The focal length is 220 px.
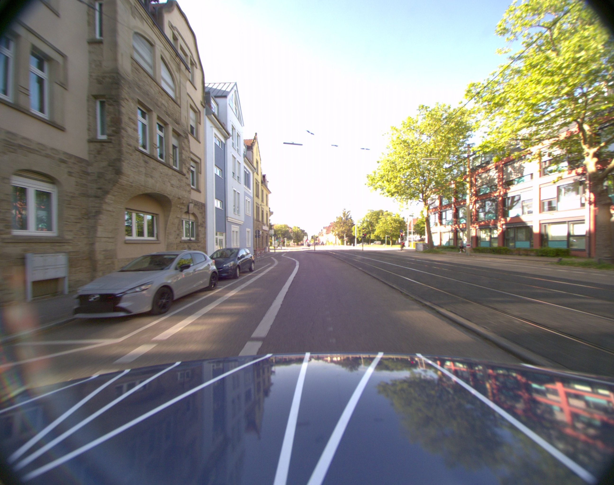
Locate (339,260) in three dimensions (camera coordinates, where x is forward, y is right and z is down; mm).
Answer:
(18082, 2635, 1299)

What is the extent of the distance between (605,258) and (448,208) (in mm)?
22797

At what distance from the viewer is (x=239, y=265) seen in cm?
1047

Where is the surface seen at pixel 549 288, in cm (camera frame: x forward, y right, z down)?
(648, 724, 129)

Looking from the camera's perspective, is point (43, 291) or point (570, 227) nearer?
point (43, 291)

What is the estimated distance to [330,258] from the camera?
21.1 m

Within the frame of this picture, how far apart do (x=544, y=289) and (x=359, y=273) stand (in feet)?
20.7

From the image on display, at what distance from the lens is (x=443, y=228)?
3393 cm

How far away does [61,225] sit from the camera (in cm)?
692

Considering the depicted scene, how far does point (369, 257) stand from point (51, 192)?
19.1 meters

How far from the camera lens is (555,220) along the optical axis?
18.4 meters

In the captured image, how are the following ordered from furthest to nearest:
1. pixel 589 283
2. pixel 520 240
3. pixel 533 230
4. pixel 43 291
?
1. pixel 520 240
2. pixel 533 230
3. pixel 589 283
4. pixel 43 291

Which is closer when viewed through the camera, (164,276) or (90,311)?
(90,311)

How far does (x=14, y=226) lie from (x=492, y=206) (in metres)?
37.5

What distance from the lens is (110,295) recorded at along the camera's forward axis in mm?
4462

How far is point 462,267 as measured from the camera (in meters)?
11.6

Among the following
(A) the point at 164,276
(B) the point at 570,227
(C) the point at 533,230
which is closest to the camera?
(A) the point at 164,276

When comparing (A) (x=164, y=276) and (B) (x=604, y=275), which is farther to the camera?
(B) (x=604, y=275)

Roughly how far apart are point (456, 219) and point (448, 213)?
4477mm

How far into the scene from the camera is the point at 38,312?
5.64 m

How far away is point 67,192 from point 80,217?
0.86 meters

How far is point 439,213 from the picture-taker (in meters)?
34.8

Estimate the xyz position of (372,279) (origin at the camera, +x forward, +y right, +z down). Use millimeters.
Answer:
(8971, 2699, 1437)
